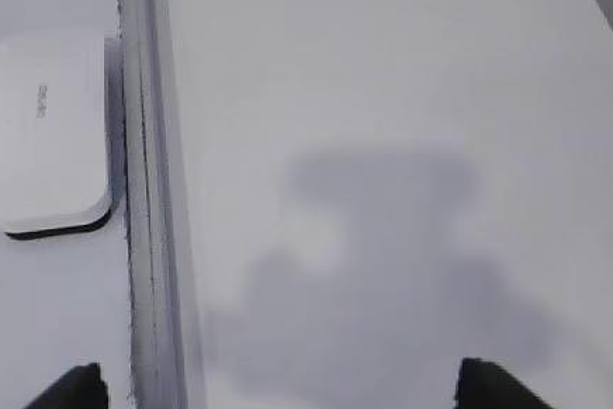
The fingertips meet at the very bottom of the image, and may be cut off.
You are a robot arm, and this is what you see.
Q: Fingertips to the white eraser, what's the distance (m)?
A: around 0.272 metres
